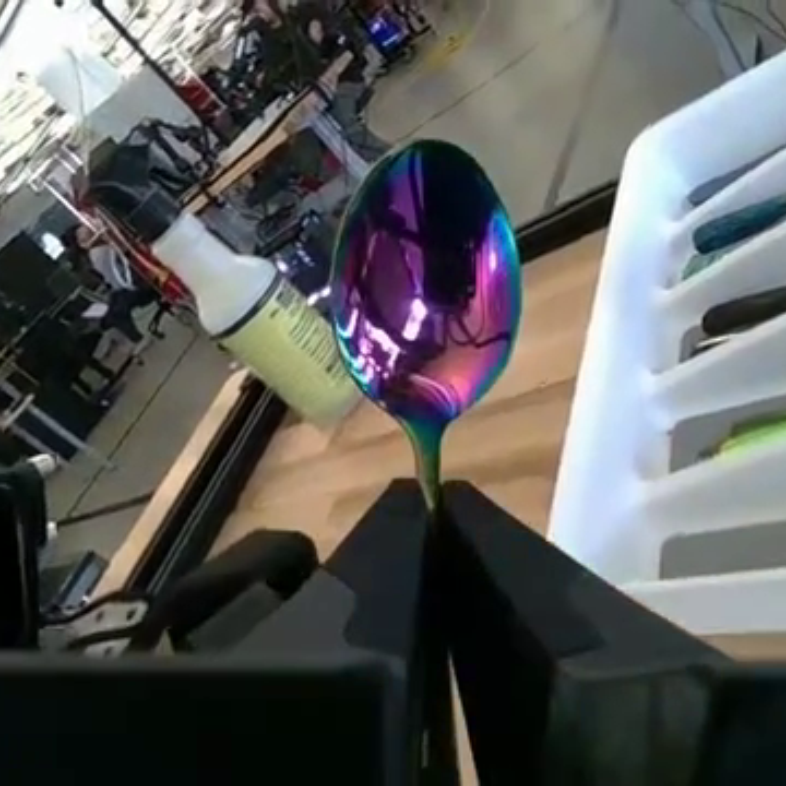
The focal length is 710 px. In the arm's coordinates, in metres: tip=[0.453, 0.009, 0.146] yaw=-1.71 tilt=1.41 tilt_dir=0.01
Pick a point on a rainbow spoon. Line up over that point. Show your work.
Rainbow spoon: at (424, 284)
Where the gripper would land: below the image
Gap right in the image ≈ 0.019 m
Gap up in the image ≈ 0.017 m
Image right, in the arm's axes = (cos(yaw), sin(yaw)) = (cos(-1.71), sin(-1.71)) = (-0.139, -0.990)
Image up, in the arm's axes = (-sin(yaw), cos(yaw)) = (0.990, -0.139)
Move = gap right × image right + gap up × image up = 0.019 × (-0.139, -0.990) + 0.017 × (0.990, -0.139) = (0.014, -0.021) m
Goal = tip + move = (0.453, 0.009) + (0.014, -0.021) = (0.467, -0.012) m
Distance to move = √(0.014² + (-0.021)²) = 0.025 m
Lined up to begin with (within 0.02 m)? 0.025 ≥ 0.02, so no
